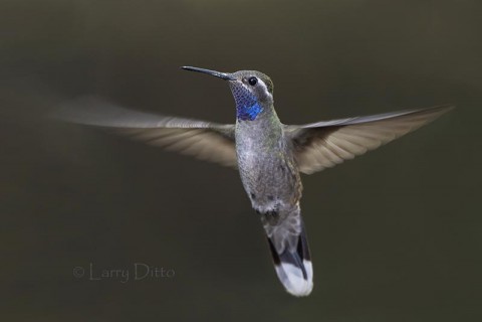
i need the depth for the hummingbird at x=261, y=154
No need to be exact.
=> About 409 mm from the camera.
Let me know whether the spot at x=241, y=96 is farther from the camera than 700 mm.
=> no
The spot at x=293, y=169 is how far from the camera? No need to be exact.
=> It's roughly 425 mm from the lens.
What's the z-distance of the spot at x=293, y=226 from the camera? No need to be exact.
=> It's 441 mm away.
